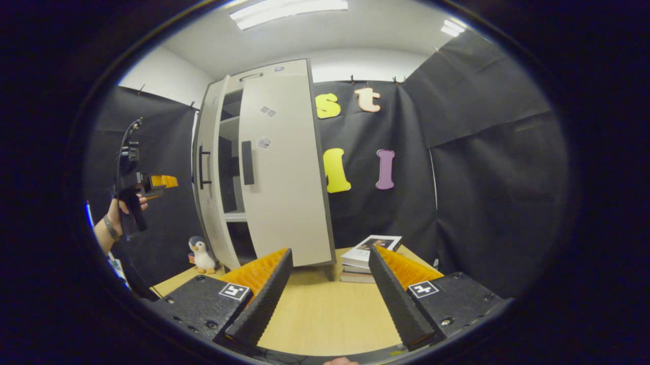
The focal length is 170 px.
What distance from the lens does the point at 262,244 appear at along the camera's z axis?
1.556ft

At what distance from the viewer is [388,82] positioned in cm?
99.2

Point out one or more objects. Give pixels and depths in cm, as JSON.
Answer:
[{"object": "toy penguin", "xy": [201, 254], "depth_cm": 59.2}, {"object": "wooden table", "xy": [325, 309], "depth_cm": 42.2}]

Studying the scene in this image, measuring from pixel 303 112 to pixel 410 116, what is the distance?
0.858m

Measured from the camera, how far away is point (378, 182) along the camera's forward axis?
1.001m

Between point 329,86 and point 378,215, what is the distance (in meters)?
1.132

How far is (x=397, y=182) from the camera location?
1010 millimetres

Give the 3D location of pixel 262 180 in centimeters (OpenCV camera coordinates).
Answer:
(-19.8, -1.8, 47.8)

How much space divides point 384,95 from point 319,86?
0.502 metres

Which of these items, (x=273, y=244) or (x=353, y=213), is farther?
(x=353, y=213)

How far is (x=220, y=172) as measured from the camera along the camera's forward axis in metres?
0.663

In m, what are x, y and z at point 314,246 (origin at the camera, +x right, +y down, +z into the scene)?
(-0.038, 0.234, 0.516)

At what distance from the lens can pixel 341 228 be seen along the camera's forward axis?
1016 millimetres

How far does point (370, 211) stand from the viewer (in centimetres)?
102.3

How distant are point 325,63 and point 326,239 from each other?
1.606 meters

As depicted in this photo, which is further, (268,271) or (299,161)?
(299,161)

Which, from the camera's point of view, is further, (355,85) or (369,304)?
(355,85)

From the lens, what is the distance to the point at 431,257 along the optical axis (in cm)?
97.6
